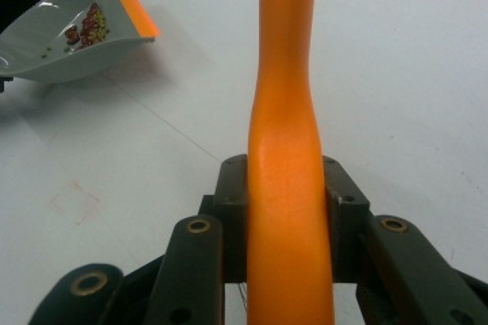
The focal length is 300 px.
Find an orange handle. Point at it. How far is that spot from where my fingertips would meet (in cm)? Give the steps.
Where the fingertips would meet: pixel (274, 179), depth: about 11.2 cm
Orange handle: pixel (289, 275), depth: about 7.3 cm
Forward = object depth - fingertip depth = 7.3 - 11.2 = -3.9 cm
Right of the fingertips: about 0.1 cm
Down from the fingertips: about 2.2 cm
Straight-line distance = sqrt(forward^2 + right^2 + down^2) = sqrt((-3.9)^2 + 0.1^2 + 2.2^2) = 4.5 cm
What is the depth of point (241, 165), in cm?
10.1
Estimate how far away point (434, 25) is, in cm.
26.3
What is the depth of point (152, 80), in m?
0.31
